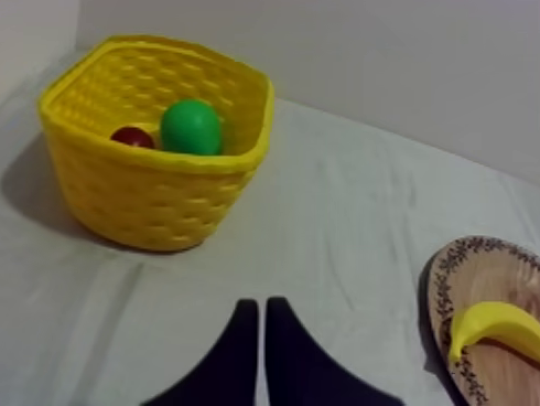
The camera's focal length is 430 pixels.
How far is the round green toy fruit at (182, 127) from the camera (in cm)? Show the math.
Real span ≈ 5.7 cm
Endpoints: (161, 127), (219, 127)
Span in pixels = 219 − 161 = 58 px
Distance from the camera = focal length × real span / span in pixels = 430 × 5.7 / 58 = 42.3 cm
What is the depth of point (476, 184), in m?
0.602
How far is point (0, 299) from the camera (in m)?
0.262
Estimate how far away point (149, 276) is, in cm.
32.2
